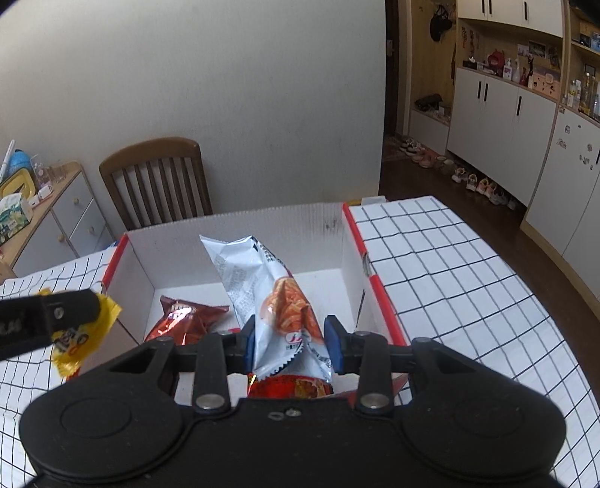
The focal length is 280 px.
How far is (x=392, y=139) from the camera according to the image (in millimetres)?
2572

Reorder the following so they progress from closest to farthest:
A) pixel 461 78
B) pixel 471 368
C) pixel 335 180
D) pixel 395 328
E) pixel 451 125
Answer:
pixel 471 368, pixel 395 328, pixel 335 180, pixel 461 78, pixel 451 125

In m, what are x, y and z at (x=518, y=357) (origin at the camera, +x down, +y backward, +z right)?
(0.124, -0.241, 0.273)

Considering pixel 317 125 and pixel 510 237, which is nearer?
pixel 317 125

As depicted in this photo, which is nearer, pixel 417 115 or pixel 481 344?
pixel 481 344

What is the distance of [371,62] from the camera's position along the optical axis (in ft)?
2.820

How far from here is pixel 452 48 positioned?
1.742 metres

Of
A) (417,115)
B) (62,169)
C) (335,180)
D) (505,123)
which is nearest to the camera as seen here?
(62,169)

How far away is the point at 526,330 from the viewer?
0.870 feet

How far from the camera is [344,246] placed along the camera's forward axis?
0.335 meters

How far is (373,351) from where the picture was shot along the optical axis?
0.272 feet

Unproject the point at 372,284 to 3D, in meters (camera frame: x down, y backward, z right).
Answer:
(0.024, -0.225, 0.065)

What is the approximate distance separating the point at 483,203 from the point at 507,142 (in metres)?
0.524

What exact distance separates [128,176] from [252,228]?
883 mm

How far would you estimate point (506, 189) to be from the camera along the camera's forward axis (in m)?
1.559

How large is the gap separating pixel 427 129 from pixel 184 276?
2.656 m

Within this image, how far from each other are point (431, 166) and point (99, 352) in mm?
2564

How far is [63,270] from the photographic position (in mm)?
405

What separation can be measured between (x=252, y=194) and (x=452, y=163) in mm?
1832

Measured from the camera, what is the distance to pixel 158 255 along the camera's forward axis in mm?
324

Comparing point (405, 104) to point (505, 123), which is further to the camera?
point (405, 104)

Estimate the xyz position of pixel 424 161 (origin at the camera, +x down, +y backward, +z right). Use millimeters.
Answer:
(-828, -2185, 1146)

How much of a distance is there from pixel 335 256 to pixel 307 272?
0.043 metres
